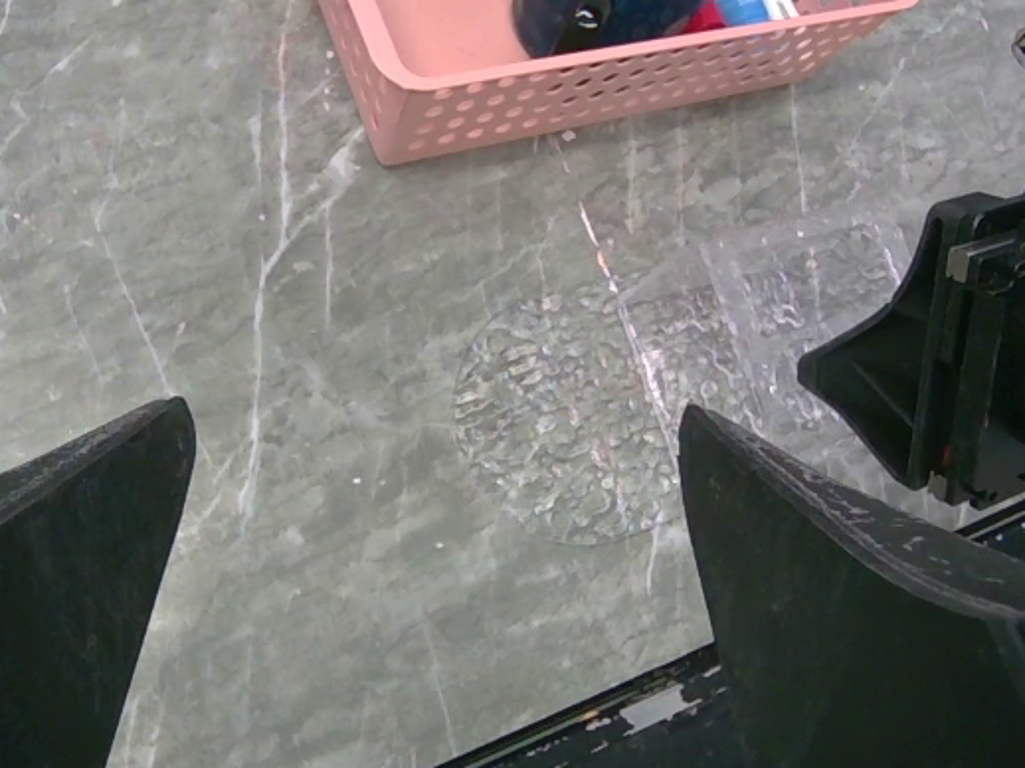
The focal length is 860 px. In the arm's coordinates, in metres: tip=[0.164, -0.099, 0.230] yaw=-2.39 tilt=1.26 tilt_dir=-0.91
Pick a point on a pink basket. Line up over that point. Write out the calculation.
Pink basket: pixel (454, 94)
Spot straight below the gripper: (299, 544)
Offset right in the picture ≈ 0.040 m
Offset up in the picture ≈ 0.172 m
Picture right, in the arm's axes = (cos(yaw), sin(yaw)) = (cos(-2.39), sin(-2.39)) = (-0.731, -0.683)
Picture up, in the arm's axes = (-sin(yaw), cos(yaw)) = (0.683, -0.731)
Move = offset right × picture right + offset up × picture up = 0.040 × (-0.731, -0.683) + 0.172 × (0.683, -0.731) = (0.088, -0.153) m
New position = tip + move = (0.164, -0.099) + (0.088, -0.153) = (0.252, -0.252) m
Distance to move = √(0.088² + (-0.153)²) = 0.177 m
Lined up to begin with (within 0.02 m)? 0.177 ≥ 0.02, so no
